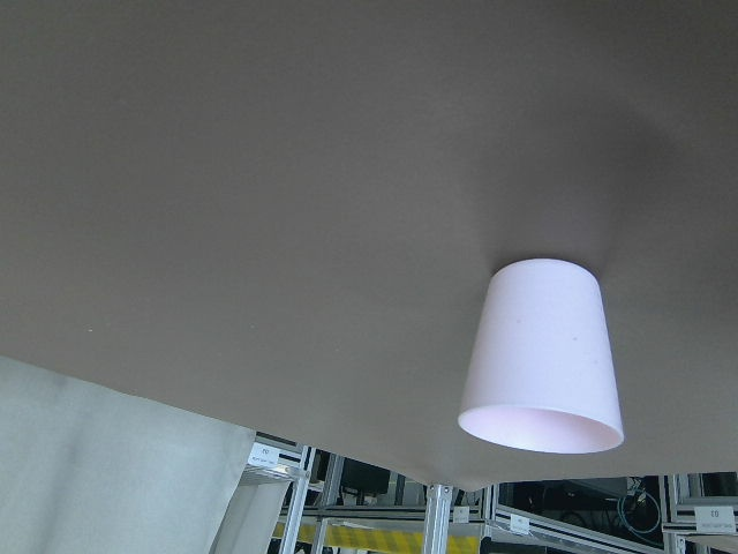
The surface at (423, 450) is how far from the camera?
[A] 0.514 m [B] 0.741 m
-> B
The surface at (69, 185) is how far from the camera?
[A] 0.297 m [B] 0.593 m
-> A
The surface at (511, 242) is how far from the camera?
[A] 0.136 m [B] 0.273 m
-> B
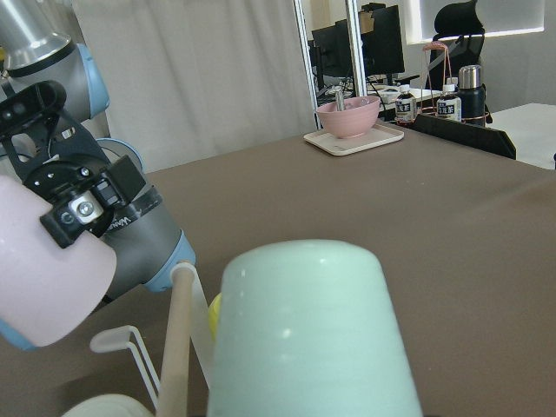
The surface at (222, 229) is how far from the camera?
[A] 1.570 m [B] 0.797 m [C] 0.567 m [D] 1.118 m
-> B
The surface at (141, 328) is how far from the camera?
[A] 0.545 m [B] 1.131 m [C] 2.347 m
-> A
The surface at (3, 152) is how far from the camera?
[A] 0.086 m [B] 0.677 m [C] 0.340 m [D] 0.171 m
-> C
